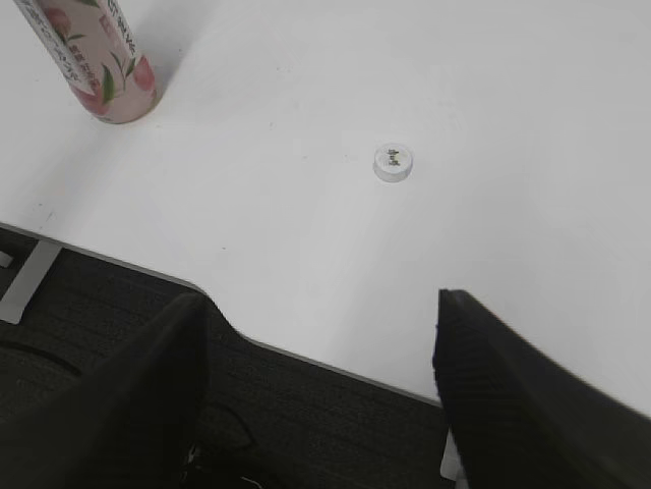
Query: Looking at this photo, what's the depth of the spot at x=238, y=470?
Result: Estimated at 100.7 cm.
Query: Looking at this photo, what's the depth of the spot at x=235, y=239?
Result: Estimated at 37.1 cm.
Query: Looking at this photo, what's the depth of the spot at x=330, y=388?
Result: Estimated at 107.0 cm.
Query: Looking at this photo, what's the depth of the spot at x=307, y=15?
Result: Estimated at 47.0 cm.
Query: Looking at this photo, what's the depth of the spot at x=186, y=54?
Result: Estimated at 45.4 cm.
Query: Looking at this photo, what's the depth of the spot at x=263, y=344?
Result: Estimated at 34.2 cm.
